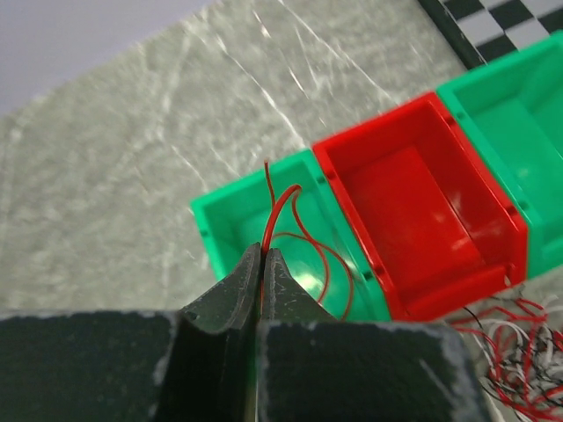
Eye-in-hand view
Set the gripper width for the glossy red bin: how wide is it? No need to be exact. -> About 12 cm
